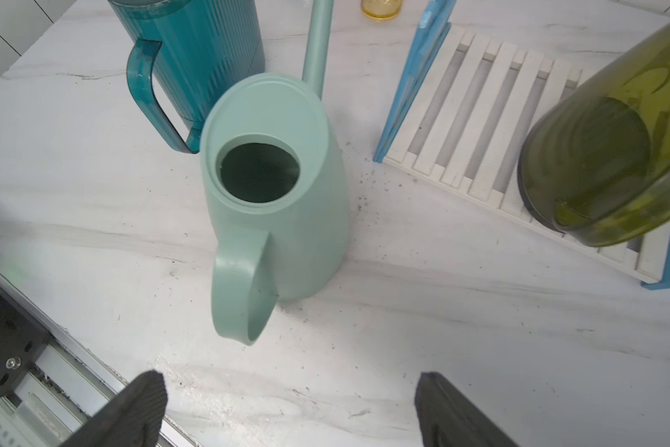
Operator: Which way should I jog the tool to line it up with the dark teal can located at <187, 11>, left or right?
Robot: The dark teal can located at <187, 11>? left.
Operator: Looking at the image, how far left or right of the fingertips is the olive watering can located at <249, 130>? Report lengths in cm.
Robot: Something like 2.9 cm left.
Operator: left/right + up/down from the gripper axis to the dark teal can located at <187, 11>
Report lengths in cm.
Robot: Move the gripper 8.5 cm left and 12.7 cm up.
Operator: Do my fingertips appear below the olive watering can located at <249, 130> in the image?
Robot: Yes.
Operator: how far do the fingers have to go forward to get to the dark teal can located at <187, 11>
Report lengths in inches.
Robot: Around 8.1 in forward.
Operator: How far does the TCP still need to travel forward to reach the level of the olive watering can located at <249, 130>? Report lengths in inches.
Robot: 4.8 in from the fingertips.
